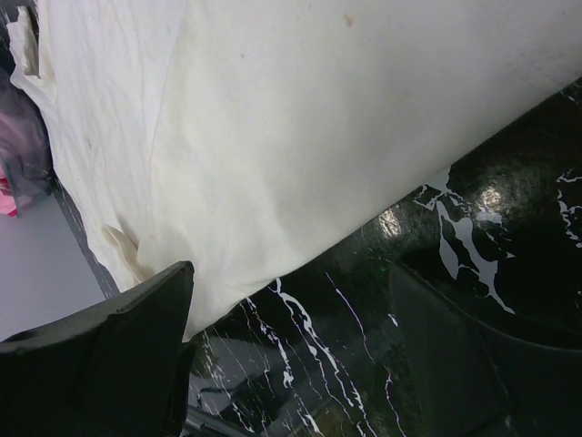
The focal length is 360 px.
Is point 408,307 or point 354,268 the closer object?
point 408,307

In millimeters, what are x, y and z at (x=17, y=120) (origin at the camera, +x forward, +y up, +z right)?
(546, 158, -430)

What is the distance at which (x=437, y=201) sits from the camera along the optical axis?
12.6 cm

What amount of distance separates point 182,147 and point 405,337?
0.191 m

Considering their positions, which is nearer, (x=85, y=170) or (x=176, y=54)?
(x=176, y=54)

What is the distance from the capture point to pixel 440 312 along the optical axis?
0.319 feet

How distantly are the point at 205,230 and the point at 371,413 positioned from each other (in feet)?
0.546

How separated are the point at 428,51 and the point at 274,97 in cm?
7.4

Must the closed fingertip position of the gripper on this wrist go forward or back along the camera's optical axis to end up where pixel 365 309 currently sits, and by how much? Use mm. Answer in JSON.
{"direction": "forward", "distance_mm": 26}

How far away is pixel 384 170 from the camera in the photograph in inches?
5.27

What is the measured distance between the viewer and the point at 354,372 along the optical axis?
0.202 metres

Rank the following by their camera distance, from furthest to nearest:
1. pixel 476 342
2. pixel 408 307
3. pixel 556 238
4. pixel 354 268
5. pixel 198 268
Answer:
pixel 198 268 → pixel 354 268 → pixel 408 307 → pixel 556 238 → pixel 476 342

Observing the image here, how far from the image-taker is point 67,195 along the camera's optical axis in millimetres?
676

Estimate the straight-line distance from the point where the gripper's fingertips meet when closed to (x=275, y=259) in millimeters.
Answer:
49

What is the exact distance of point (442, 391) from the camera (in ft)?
0.316

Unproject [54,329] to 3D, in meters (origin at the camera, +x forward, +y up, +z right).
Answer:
(0.079, -0.024, -0.054)

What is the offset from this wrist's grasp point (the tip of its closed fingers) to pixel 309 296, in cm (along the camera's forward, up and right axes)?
(5.7, -2.3, 1.0)

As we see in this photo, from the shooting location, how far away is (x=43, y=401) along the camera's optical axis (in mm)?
60

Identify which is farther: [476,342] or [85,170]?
[85,170]

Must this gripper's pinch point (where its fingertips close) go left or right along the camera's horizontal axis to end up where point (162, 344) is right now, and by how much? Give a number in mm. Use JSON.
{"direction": "left", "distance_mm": 40}

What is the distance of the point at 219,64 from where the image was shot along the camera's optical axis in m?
0.181

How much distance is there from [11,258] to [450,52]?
0.939 m

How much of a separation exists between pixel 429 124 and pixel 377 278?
7.4 centimetres

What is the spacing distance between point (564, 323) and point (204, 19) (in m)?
0.197

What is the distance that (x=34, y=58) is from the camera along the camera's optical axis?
1.363 feet

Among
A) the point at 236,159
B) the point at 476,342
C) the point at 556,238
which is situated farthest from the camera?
the point at 236,159

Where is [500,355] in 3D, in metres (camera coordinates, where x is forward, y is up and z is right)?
(0.069, -0.026, 0.041)
